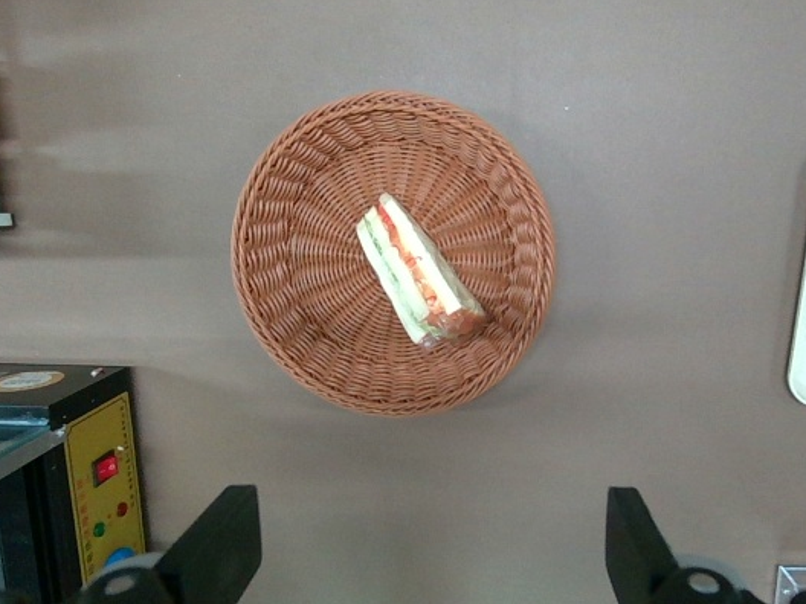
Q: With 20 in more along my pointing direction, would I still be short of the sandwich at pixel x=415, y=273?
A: No.
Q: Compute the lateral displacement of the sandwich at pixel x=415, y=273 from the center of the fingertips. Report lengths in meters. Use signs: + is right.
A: -0.041
